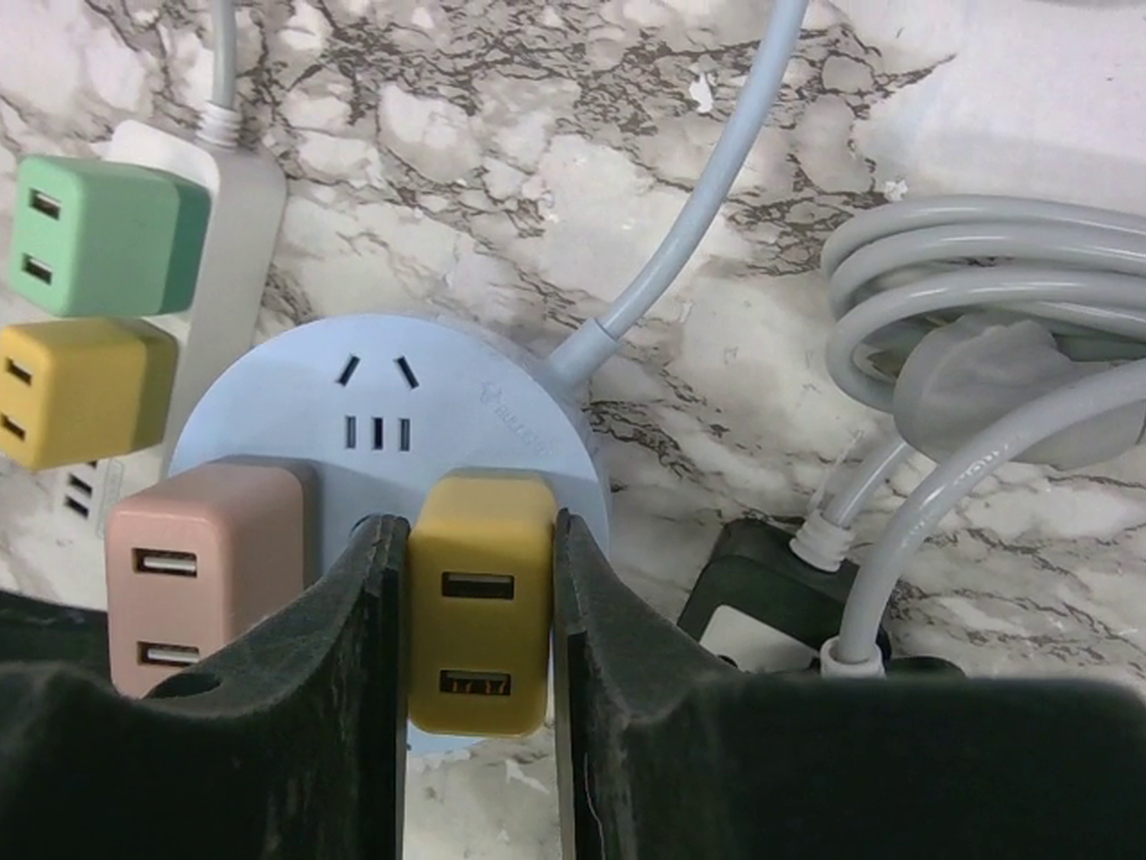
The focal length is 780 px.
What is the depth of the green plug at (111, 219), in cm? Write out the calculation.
Real span: about 4.3 cm
Edges: (101, 315), (117, 162)
Span in pixels = sqrt((117 - 101)^2 + (315 - 162)^2) = 154 px
Depth = focal length * real span / span in pixels = 780 * 4.3 / 154 = 21.8 cm
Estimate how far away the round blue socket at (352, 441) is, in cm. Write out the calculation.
Real span: about 9.7 cm
Edges: (173, 456), (585, 422)
Span in pixels = sqrt((585 - 173)^2 + (456 - 422)^2) = 413 px
Depth = focal length * real span / span in pixels = 780 * 9.7 / 413 = 18.3 cm
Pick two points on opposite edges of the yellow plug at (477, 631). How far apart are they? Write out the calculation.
Real span: about 4.9 cm
Edges: (472, 733), (485, 475)
Span in pixels = sqrt((485 - 472)^2 + (733 - 475)^2) = 258 px
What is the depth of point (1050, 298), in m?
0.151
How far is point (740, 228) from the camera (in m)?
0.208
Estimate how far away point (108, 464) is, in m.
0.279
